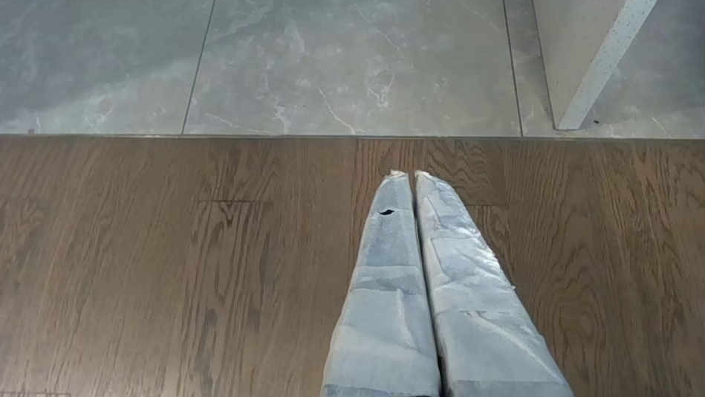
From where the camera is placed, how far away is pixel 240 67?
0.953 metres

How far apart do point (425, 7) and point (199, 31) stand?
46.3 centimetres

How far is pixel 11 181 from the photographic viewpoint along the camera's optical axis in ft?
2.805

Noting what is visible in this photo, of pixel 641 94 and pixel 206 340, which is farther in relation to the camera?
pixel 641 94

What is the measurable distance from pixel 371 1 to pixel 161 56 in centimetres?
43.6

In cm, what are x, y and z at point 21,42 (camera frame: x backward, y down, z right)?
(-100.6, -31.3, -66.7)

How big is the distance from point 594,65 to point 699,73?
0.354m

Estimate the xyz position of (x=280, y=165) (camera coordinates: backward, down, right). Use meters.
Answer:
(-0.844, -0.056, -0.123)

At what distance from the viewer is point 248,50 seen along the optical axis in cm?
97.1

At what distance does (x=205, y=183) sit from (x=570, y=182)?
0.616m

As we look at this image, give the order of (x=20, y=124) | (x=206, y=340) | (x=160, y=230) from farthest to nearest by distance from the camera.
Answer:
(x=20, y=124), (x=160, y=230), (x=206, y=340)

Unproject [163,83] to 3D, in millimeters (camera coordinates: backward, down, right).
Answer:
(-940, -217, -357)

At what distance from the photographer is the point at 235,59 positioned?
962 millimetres

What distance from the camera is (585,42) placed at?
28.48 inches

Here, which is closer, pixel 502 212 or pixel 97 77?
pixel 502 212

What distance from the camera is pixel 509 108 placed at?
0.878 metres

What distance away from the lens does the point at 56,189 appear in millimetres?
842

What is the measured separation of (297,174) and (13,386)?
1.692 ft

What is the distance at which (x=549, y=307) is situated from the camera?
2.322 ft

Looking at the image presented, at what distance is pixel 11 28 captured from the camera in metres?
1.028

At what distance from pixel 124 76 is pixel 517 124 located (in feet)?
2.442

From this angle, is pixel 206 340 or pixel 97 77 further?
pixel 97 77

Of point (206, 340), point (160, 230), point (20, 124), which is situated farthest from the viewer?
point (20, 124)
